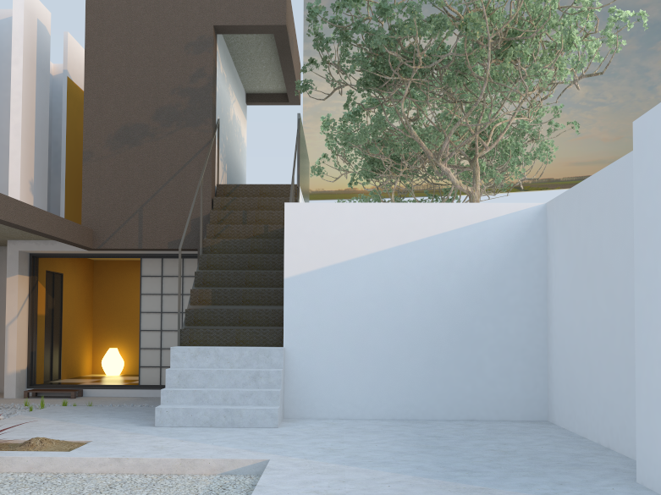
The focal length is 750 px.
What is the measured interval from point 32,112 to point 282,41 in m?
3.75

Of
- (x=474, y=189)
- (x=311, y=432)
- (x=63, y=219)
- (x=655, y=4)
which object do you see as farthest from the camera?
(x=655, y=4)

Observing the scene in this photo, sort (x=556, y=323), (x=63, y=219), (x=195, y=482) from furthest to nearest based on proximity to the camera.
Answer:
(x=63, y=219)
(x=556, y=323)
(x=195, y=482)

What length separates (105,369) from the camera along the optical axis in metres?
12.9

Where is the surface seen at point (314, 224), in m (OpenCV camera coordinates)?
(-0.17, -0.23, 7.83)

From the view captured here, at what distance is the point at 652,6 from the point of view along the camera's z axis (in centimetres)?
2000

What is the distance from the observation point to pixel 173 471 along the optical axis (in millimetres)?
5232

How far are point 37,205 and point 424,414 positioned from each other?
264 inches

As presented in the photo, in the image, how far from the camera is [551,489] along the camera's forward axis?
14.2 ft

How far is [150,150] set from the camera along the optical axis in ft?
33.2

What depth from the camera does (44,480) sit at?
4.97 m

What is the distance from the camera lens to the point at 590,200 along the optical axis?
21.2 feet

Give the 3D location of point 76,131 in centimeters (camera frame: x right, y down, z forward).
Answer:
(-429, -195, 1271)

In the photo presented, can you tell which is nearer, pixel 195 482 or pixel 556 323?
pixel 195 482

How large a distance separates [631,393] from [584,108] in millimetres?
16569

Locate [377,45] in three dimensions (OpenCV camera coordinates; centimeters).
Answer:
(58, -248, 939)

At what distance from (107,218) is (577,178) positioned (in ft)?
46.9

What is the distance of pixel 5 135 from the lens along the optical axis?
1133cm

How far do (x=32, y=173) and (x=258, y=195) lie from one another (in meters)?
3.39

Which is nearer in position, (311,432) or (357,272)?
(311,432)

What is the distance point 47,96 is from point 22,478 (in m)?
7.84

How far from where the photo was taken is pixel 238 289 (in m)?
8.46
